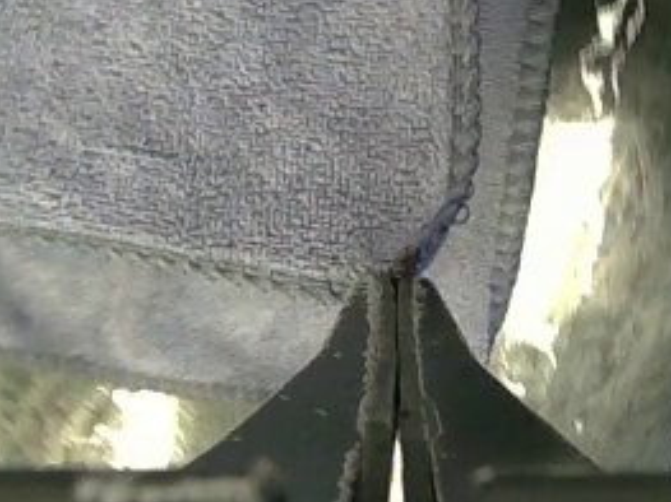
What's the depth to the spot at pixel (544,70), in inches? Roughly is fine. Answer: approximately 7 inches
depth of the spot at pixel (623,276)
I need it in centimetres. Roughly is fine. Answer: approximately 21 centimetres
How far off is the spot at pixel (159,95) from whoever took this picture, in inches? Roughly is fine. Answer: approximately 7 inches
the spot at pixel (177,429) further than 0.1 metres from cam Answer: yes
